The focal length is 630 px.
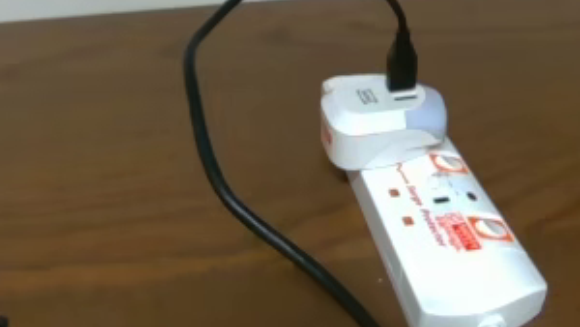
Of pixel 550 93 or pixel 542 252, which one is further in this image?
pixel 550 93

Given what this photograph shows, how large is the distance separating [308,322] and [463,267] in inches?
2.92

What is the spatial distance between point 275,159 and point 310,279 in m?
0.097

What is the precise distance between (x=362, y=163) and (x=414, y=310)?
3.66 inches

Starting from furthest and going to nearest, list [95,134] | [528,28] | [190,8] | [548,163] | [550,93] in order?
[190,8], [528,28], [550,93], [95,134], [548,163]

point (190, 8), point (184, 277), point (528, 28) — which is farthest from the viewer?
point (190, 8)

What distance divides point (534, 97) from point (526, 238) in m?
0.155

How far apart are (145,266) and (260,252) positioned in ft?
0.191

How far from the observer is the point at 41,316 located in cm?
30.1

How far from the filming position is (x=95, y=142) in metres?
0.413

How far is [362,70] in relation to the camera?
1.582 feet

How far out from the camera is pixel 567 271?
0.321 meters

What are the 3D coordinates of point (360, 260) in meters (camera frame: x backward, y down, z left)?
(-0.326, 0.048, -0.036)

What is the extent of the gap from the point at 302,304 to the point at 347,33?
29.5cm

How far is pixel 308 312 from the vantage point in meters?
0.300

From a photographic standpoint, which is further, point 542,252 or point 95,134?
point 95,134

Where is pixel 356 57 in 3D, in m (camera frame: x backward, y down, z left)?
(-0.499, -0.086, -0.054)

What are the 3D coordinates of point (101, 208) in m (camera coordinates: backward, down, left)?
(-0.362, 0.025, 0.107)

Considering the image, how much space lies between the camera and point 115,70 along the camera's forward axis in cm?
48.9

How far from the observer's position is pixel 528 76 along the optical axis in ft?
1.583

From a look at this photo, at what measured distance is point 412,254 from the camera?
296mm

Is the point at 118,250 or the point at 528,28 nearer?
the point at 118,250

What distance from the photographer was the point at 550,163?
1.292ft
